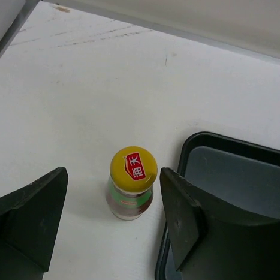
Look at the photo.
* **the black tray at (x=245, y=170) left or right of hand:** right
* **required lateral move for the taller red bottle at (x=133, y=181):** right
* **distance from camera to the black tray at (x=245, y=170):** 35.5 cm
